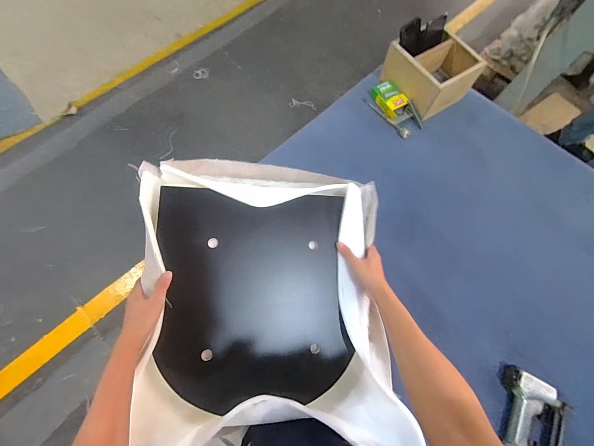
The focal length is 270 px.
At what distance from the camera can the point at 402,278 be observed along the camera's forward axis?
76.7cm

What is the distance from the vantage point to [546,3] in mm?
1636

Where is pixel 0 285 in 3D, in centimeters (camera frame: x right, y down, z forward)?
(-152.3, 32.0, 139.9)

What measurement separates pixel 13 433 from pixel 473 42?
3.63 m

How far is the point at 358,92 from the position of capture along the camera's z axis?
0.90 metres

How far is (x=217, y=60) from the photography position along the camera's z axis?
1951 mm

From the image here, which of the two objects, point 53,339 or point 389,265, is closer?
point 389,265

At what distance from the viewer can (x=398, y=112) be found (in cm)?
87.7

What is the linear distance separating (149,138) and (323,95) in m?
1.17

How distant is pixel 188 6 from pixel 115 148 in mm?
1321

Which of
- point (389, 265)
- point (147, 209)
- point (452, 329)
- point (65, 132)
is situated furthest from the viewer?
point (65, 132)

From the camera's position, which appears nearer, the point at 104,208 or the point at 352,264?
the point at 352,264

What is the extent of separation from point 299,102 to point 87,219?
56.79 inches

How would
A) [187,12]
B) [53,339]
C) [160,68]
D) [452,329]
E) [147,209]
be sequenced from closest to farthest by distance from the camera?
[147,209] → [452,329] → [53,339] → [160,68] → [187,12]

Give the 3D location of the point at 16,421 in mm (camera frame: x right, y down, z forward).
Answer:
(-1298, 915, 1260)

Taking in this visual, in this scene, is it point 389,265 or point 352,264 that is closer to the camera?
point 352,264

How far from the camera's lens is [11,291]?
1387 mm

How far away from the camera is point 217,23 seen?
82.56 inches

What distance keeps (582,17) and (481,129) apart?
690 mm

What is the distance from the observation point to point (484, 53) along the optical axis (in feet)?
6.38

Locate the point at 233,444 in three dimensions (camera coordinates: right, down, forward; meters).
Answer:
(-0.145, 0.501, 0.618)

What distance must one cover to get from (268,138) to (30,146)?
4.703ft

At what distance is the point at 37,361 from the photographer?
4.361 feet
